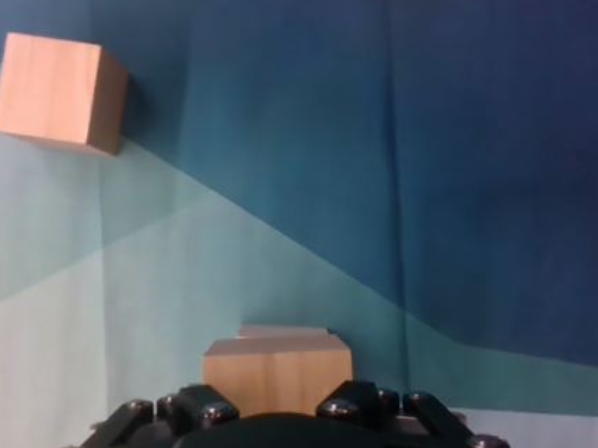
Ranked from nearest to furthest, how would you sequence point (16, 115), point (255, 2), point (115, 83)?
point (16, 115), point (115, 83), point (255, 2)

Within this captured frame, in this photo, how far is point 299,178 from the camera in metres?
0.437

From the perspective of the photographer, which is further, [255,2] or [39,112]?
[255,2]

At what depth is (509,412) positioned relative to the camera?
17.11 inches

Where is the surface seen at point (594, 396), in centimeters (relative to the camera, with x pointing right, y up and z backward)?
(20.0, -11.7, -43.6)

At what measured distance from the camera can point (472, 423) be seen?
0.434 m

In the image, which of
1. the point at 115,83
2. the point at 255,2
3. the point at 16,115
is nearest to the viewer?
the point at 16,115

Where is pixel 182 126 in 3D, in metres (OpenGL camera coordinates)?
(-0.081, 0.067, -0.436)

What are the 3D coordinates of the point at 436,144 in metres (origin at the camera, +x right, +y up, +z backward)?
(0.095, 0.055, -0.439)

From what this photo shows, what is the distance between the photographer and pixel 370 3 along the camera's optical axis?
0.441m

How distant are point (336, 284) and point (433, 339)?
0.076m

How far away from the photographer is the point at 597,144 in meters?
0.442

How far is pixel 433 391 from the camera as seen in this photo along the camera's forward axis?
43.4 cm

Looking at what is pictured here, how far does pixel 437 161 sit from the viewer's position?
0.439 m

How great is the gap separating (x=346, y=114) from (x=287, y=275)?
11.9cm

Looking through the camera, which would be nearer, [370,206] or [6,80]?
[6,80]

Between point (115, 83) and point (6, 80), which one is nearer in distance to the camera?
point (6, 80)

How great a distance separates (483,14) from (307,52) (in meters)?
0.125

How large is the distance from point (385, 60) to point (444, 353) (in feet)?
0.675

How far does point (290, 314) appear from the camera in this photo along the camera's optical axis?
0.434 m

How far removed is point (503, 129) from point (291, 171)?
0.149 meters

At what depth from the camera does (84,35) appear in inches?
17.18

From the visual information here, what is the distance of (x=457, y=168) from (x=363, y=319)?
12.3 centimetres
